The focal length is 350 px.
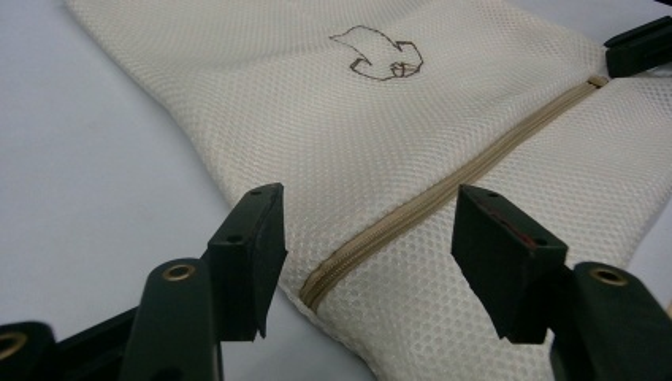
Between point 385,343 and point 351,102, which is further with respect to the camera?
point 351,102

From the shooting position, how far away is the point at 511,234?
2.93 inches

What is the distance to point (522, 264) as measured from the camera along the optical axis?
71mm

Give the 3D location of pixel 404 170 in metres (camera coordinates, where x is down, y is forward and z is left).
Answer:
(-0.010, 0.176, -0.035)

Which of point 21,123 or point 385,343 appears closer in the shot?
point 385,343

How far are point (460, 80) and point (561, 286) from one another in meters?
0.205

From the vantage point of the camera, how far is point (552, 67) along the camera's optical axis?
0.266 m

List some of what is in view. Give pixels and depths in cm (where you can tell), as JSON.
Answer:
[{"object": "mesh", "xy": [397, 119]}, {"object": "zipper", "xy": [442, 197], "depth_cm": 17.1}]

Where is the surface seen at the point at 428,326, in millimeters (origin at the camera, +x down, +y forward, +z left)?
(47, 118, -32)

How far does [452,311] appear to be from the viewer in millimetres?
122

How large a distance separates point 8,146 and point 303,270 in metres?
0.160

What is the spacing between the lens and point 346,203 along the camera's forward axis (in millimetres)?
164

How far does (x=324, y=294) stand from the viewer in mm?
138

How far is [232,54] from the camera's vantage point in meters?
0.230

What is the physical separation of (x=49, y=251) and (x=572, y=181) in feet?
0.848

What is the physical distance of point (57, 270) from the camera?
0.134m

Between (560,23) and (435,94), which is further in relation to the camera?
(560,23)

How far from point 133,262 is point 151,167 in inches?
2.01
